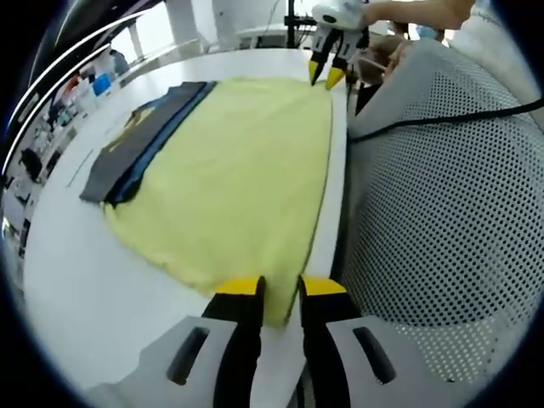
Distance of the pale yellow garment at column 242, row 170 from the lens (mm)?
~177 millimetres
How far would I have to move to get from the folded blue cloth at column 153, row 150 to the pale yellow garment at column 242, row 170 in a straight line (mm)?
~150 millimetres
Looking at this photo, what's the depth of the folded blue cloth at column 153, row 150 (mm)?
~203 millimetres
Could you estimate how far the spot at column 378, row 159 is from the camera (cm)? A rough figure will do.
~16 centimetres
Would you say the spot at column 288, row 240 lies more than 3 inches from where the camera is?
Yes
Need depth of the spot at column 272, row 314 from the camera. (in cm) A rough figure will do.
~11 centimetres
